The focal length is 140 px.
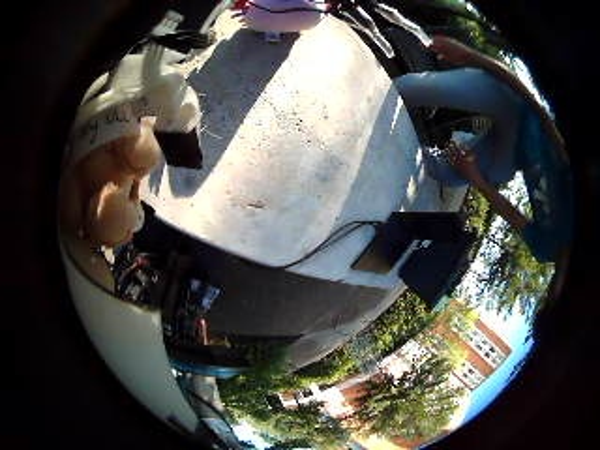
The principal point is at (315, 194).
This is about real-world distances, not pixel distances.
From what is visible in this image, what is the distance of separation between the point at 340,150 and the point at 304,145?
0.262ft

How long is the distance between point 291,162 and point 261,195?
0.271 ft

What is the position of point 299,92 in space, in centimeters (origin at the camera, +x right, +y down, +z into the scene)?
(-2.3, -20.1, 20.1)

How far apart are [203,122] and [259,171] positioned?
0.413 feet

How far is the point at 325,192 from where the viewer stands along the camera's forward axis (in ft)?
0.992

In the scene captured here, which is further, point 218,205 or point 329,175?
point 329,175

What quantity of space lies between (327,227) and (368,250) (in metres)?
0.203

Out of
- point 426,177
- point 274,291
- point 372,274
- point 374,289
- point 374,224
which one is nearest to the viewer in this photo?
point 374,224

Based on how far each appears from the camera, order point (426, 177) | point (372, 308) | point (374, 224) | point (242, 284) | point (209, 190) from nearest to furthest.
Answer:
point (209, 190), point (374, 224), point (426, 177), point (242, 284), point (372, 308)

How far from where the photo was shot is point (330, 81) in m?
0.212

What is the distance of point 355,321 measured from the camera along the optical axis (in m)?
2.334

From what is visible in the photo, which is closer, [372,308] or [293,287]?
[293,287]

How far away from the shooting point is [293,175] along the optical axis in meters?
0.260

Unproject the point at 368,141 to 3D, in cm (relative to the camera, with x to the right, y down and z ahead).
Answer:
(13.2, -15.8, 29.9)

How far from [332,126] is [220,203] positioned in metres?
0.255

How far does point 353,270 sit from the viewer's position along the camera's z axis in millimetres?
494

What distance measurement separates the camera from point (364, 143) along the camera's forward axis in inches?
11.67

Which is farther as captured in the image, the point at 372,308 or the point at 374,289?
the point at 372,308

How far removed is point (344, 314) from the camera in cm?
186.1

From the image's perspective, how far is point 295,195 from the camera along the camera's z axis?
0.279 m

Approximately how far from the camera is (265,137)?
213 mm

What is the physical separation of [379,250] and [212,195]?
53.1 centimetres

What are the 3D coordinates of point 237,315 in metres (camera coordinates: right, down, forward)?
(-0.706, 1.008, 1.019)
